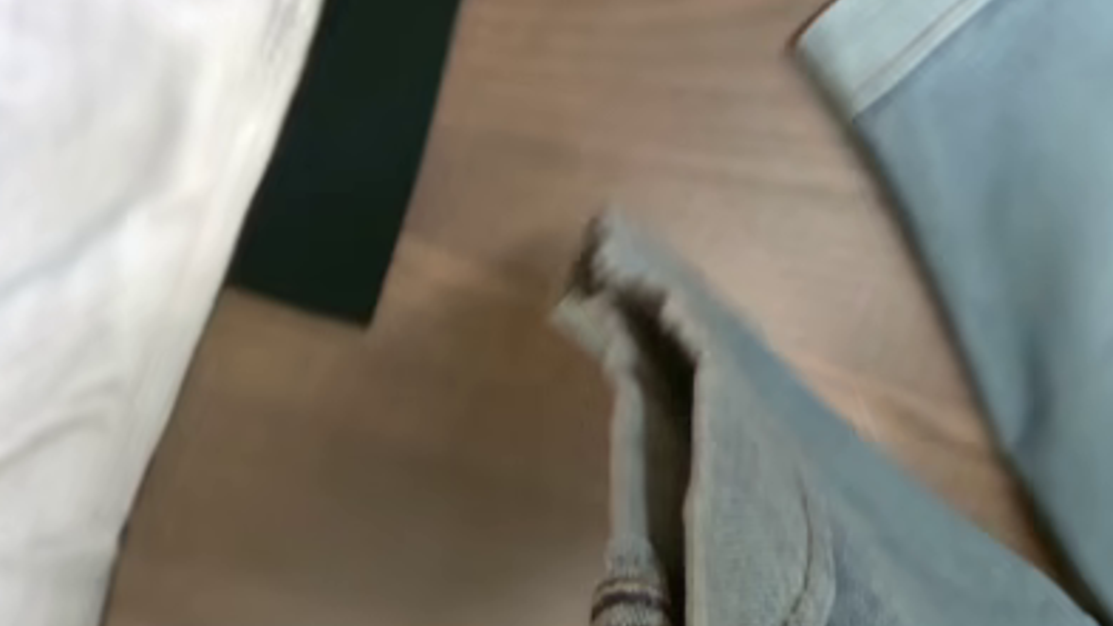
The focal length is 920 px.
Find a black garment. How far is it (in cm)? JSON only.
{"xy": [321, 225], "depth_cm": 31.8}
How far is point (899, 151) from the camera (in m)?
0.336
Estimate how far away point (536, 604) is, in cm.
34.6
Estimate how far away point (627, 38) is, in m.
0.323
